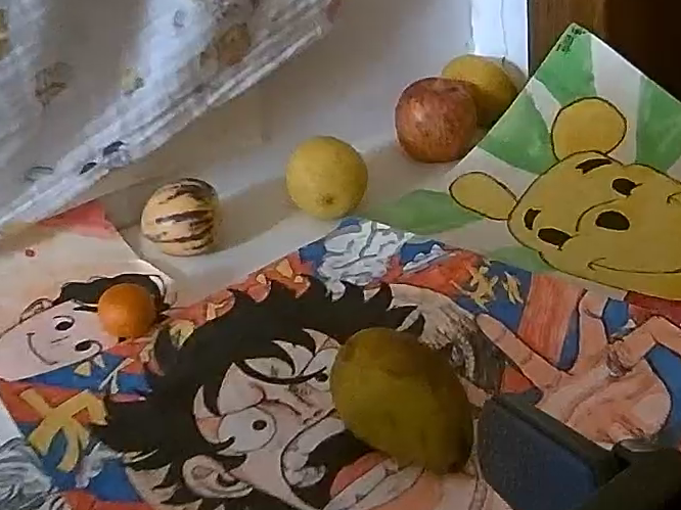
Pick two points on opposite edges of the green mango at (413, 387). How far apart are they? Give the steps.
True span ≈ 5.2 cm
Endpoints: (377, 450), (436, 349)
Span in pixels = √((436 - 377)² + (450 - 349)²) = 117 px
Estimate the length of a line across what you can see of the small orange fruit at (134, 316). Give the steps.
True span ≈ 3.6 cm
Endpoints: (107, 289), (150, 333)
Span in pixels = √((150 - 107)² + (333 - 289)²) = 62 px
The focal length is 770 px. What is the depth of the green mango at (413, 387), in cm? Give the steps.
Distance from the camera = focal length · true span / span in pixels = 770 · 5.2 / 117 = 34.2 cm
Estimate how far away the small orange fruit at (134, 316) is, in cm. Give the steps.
Distance from the camera = focal length · true span / span in pixels = 770 · 3.6 / 62 = 44.7 cm
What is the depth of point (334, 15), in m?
0.582
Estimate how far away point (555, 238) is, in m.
0.464
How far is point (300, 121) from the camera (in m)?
0.602
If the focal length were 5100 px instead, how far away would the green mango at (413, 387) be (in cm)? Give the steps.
Distance from the camera = focal length · true span / span in pixels = 5100 · 5.2 / 117 = 226.7 cm
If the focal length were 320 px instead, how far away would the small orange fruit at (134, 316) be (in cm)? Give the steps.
Distance from the camera = focal length · true span / span in pixels = 320 · 3.6 / 62 = 18.6 cm
